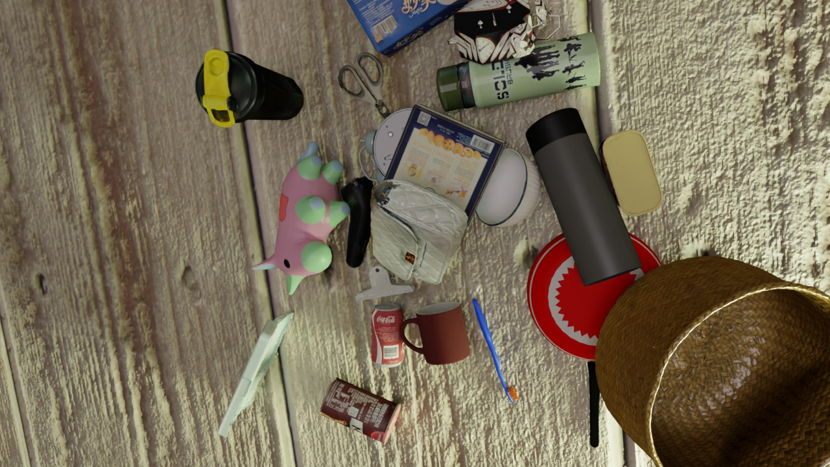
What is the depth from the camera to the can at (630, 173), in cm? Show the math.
Edges: (618, 132), (644, 214)
Physical size parallel to the image plane: about 12.3 cm
Apparent size = sqrt((644 - 618)^2 + (214 - 132)^2) = 86 px
Focal length: about 600 px
Distance from the camera = focal length * physical size / apparent size = 600 * 12.3 / 86 = 85.8 cm
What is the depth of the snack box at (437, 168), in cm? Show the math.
Edges: (398, 142), (487, 182)
Physical size parallel to the image plane: about 14.5 cm
Apparent size = sqrt((487 - 398)^2 + (182 - 142)^2) = 98 px
Distance from the camera = focal length * physical size / apparent size = 600 * 14.5 / 98 = 88.8 cm
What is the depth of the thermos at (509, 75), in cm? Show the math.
Edges: (436, 88), (599, 57)
Physical size parallel to the image plane: about 24.4 cm
Apparent size = sqrt((599 - 436)^2 + (88 - 57)^2) = 166 px
Distance from the camera = focal length * physical size / apparent size = 600 * 24.4 / 166 = 88.2 cm
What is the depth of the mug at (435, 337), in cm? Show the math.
Edges: (399, 333), (467, 333)
Physical size parallel to the image plane: about 10.9 cm
Apparent size = 467 - 399 = 68 px
Distance from the camera = focal length * physical size / apparent size = 600 * 10.9 / 68 = 96.2 cm
